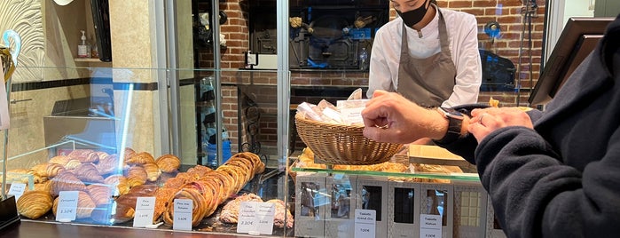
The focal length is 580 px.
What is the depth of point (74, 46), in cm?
363.7
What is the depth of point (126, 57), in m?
3.11
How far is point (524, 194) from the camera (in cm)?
88.3
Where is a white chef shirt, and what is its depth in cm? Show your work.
Location: (427, 49)
Endpoints: (371, 54), (479, 54)
Span in the image = 479 − 371 = 108 px
Physical span ≈ 50.3 cm
Depth = focal length × physical span / span in the image = 580 × 50.3 / 108 = 270.1 cm
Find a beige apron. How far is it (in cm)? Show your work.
Location: (427, 72)
Endpoints: (420, 105), (438, 8)
Span in the image = √((438 − 420)² + (105 − 8)²) = 99 px
Physical span ≈ 45.7 cm
Depth = focal length × physical span / span in the image = 580 × 45.7 / 99 = 267.7 cm
